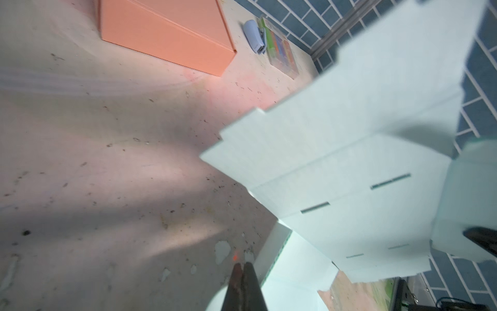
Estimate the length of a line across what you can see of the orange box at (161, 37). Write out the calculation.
Physical size ≈ 15.3 cm
Opposite edges: (101, 37), (231, 37)
Apparent size = 231 - 101 = 130 px
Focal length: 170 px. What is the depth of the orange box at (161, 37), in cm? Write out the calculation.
Depth = focal length × physical size / apparent size = 170 × 15.3 / 130 = 20.0 cm
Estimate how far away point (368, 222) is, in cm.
13.7
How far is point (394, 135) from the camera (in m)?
0.071
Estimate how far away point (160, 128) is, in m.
0.180
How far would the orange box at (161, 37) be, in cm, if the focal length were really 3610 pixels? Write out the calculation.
Depth = focal length × physical size / apparent size = 3610 × 15.3 / 130 = 424.9 cm
